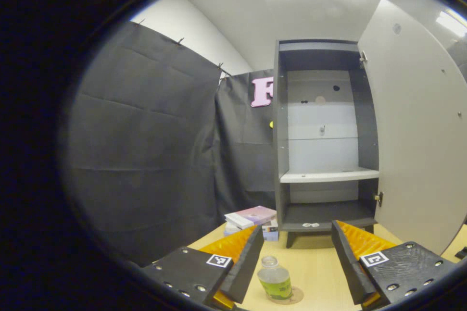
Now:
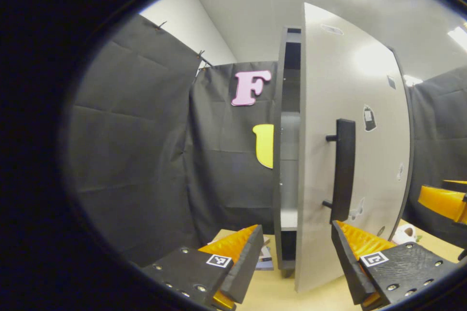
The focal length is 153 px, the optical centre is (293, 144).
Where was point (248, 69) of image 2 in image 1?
[262, 76]
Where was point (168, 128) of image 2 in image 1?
[198, 125]
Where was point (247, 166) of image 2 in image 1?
[265, 155]
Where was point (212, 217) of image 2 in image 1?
[233, 202]
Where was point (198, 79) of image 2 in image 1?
[221, 87]
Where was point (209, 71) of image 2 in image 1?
[230, 80]
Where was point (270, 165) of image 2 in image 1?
hidden
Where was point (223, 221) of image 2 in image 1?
[243, 204]
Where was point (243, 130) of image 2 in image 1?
[262, 126]
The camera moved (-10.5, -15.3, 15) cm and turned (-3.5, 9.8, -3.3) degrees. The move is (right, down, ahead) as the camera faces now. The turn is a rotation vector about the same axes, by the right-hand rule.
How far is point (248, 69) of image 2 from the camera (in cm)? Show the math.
Match in image 1: (262, 76)
Lens distortion: too large to triangulate
Depth by eye ≈ 105.8 cm
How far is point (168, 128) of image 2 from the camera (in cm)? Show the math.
Match in image 1: (198, 125)
Lens distortion: too large to triangulate
Depth by eye ≈ 72.6 cm
